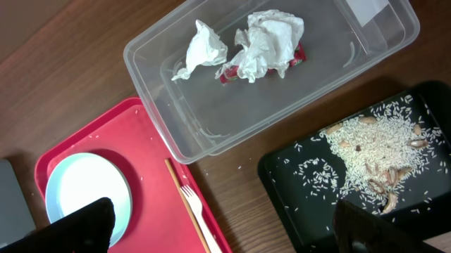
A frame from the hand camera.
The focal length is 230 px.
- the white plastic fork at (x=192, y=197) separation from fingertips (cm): 31.0
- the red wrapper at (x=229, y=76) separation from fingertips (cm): 28.4
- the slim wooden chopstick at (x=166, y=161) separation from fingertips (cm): 32.3
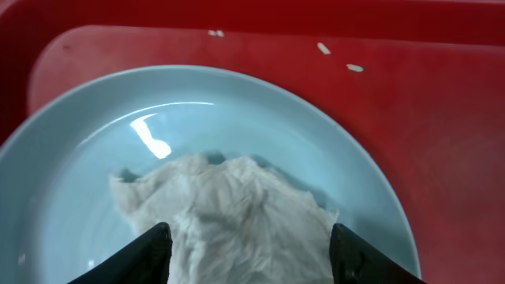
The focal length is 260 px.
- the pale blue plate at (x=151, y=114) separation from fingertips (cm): 6.6
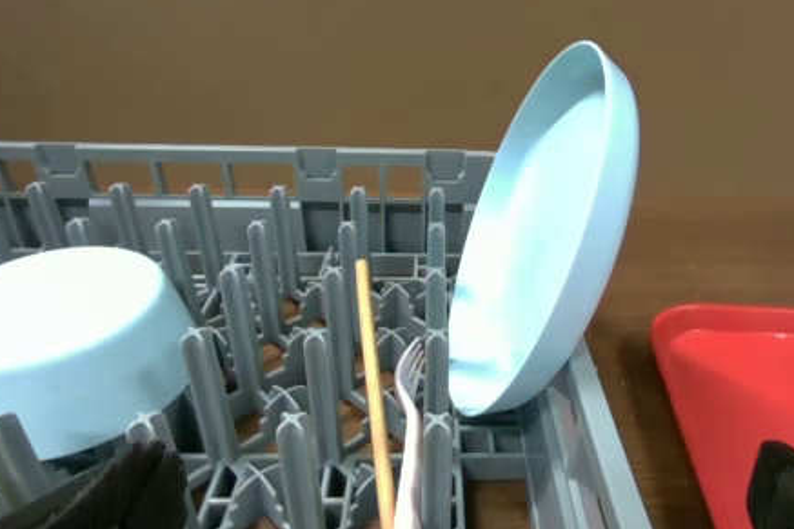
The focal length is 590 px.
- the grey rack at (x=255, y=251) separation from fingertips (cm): 27.5
